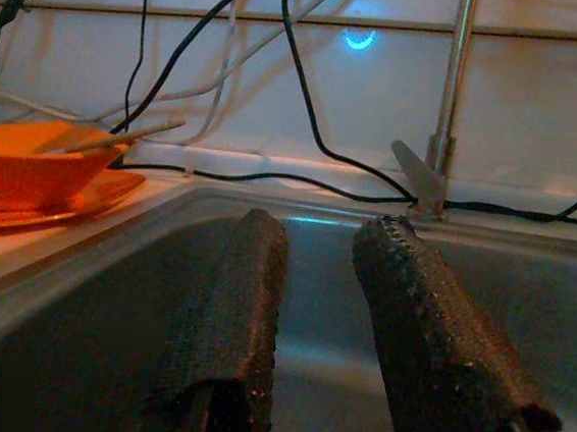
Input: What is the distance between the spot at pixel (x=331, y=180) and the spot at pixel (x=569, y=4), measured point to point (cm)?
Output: They're about 28.6 centimetres apart.
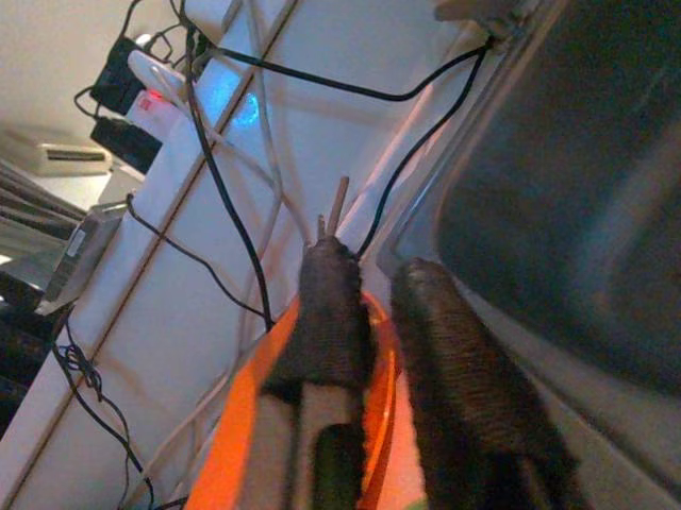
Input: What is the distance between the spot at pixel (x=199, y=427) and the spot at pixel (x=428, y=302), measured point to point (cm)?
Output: They're about 49.0 centimetres apart.
